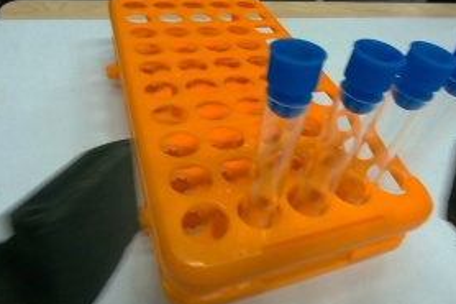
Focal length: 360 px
Query: Do you know how wide the blue cap at 376,63 is?
Result: 1.4 cm.
Query: How far is the orange rack at 192,40 from me, looking through this camera?
Options: 24.3 cm | 15.2 cm | 9.5 cm
Result: 24.3 cm
Query: How far into the scene is the blue cap at 376,63, counting from the camera?
Options: 4.1 cm | 2.6 cm | 6.4 cm | 10.1 cm
Result: 10.1 cm
Query: The blue cap at 376,63, length end to end?
Result: 2.3 cm.
